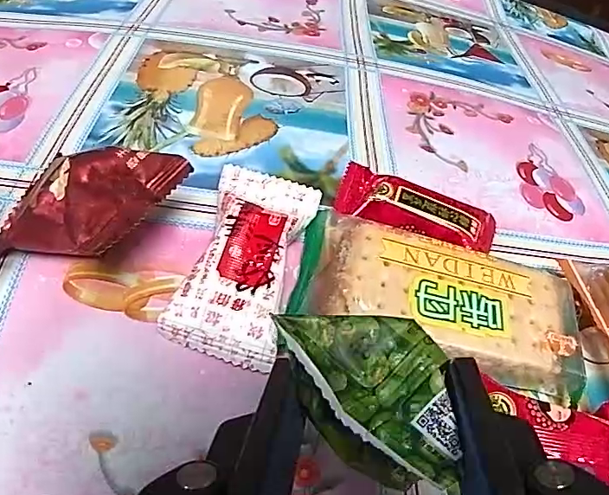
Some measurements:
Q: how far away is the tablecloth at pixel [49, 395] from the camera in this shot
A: Around 14.6cm
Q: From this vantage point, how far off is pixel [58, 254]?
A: Around 18.2cm
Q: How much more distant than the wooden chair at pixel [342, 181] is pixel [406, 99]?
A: Not in this picture
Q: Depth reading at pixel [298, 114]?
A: Around 26.8cm
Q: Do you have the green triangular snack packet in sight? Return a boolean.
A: True
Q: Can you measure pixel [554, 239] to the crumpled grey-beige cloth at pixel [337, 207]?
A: No crumpled grey-beige cloth in view
